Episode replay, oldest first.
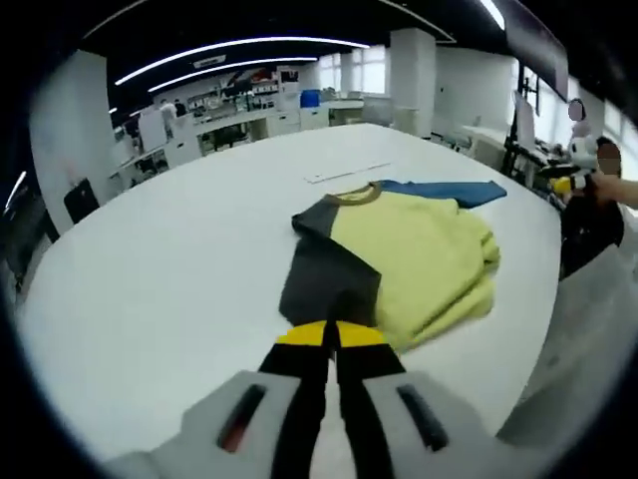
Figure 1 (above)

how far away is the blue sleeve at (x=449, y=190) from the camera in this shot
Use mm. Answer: 478mm
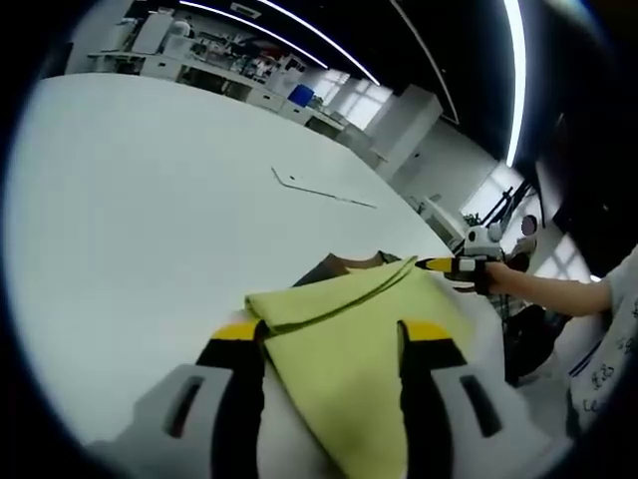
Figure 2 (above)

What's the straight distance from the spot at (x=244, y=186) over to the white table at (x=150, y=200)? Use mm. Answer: 134mm
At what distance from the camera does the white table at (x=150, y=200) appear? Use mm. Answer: 146mm
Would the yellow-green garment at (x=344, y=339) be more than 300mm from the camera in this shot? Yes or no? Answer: no
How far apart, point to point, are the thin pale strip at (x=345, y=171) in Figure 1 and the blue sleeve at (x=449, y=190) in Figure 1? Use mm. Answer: 288mm
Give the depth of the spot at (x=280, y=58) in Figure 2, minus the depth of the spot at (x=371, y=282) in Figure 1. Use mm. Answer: 3909mm
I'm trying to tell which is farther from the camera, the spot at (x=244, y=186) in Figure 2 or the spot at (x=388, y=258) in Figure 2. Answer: the spot at (x=388, y=258) in Figure 2
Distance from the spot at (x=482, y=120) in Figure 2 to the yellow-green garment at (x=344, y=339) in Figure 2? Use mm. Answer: 5149mm
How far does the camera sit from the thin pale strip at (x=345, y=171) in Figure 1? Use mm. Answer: 566mm
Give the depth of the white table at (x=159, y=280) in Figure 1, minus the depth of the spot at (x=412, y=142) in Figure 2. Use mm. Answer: -3803mm
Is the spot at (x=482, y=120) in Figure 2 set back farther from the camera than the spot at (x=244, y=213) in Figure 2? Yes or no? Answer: yes
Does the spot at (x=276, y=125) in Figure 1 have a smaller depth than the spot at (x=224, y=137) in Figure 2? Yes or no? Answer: no
